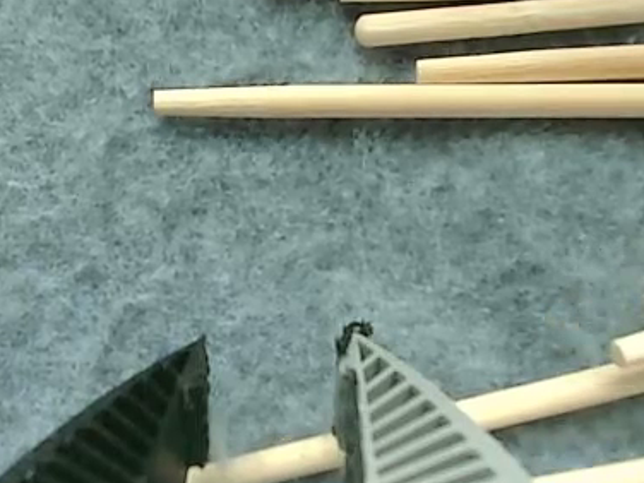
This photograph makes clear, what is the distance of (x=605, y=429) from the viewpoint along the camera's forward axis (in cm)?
13.4

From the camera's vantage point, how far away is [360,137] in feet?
0.45

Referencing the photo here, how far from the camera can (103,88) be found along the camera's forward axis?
13.7 centimetres

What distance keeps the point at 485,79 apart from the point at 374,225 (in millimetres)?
31

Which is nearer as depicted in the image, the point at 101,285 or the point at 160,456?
the point at 160,456

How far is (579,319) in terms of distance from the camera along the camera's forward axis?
5.35 inches

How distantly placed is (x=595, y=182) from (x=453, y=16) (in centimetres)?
3.7

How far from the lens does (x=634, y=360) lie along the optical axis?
0.13 metres

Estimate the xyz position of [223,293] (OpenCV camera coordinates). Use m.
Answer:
(-0.017, 0.009, 0.134)

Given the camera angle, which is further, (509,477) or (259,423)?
(259,423)

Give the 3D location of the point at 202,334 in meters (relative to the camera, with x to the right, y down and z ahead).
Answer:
(-0.021, 0.016, 0.133)

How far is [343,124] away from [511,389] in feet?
0.17

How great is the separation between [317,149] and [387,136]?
0.041ft

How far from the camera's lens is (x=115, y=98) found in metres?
0.14

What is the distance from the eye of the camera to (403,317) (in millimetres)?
135

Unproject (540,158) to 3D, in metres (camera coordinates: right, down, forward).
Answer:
(0.037, -0.014, 0.138)

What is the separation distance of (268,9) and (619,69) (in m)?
0.06

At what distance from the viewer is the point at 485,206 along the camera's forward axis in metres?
0.14

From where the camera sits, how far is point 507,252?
13.7 centimetres

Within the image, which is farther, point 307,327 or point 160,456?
point 307,327
